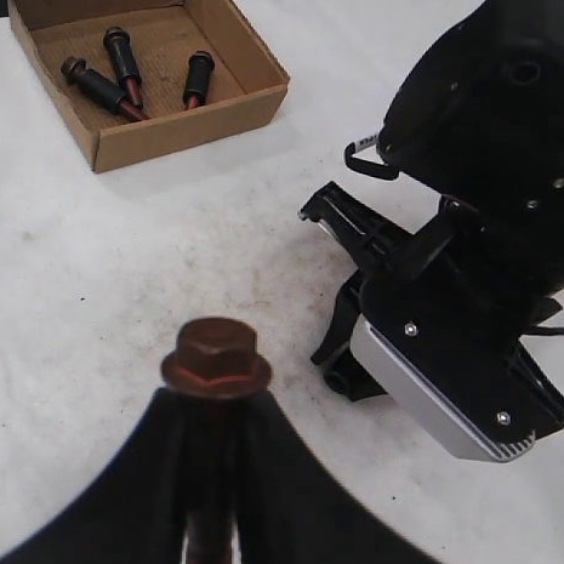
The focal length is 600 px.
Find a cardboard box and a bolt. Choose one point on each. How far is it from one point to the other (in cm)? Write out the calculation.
Cardboard box: at (55, 29), depth: about 47.0 cm
Bolt: at (216, 363), depth: about 10.3 cm
Gap in the image plane: about 23.2 cm
Depth gap = 47.0 - 10.3 = 36.7 cm
Total distance = sqrt(gap in the image plane^2 + depth gap^2) = sqrt(23.2^2 + 36.7^2) = 43.4 cm
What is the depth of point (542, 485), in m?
0.361
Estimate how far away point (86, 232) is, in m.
0.381
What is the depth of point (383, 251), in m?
0.288
